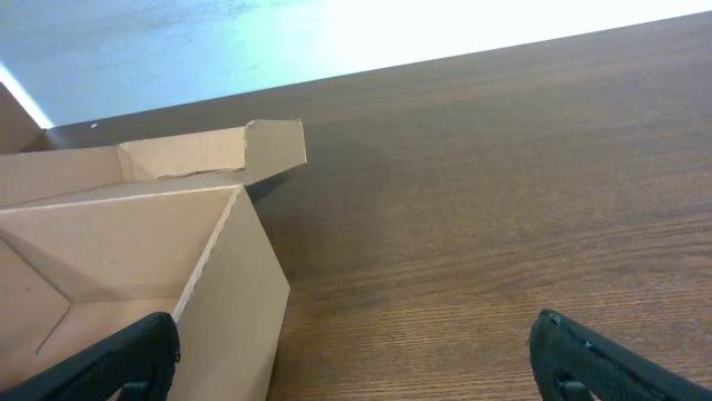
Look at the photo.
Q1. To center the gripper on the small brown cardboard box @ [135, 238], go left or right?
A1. Left.

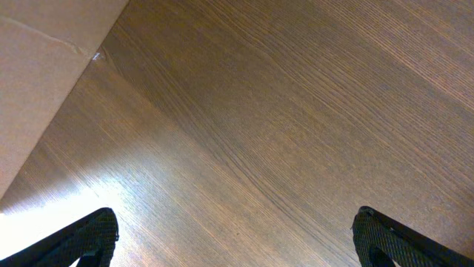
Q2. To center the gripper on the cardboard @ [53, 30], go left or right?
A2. Left.

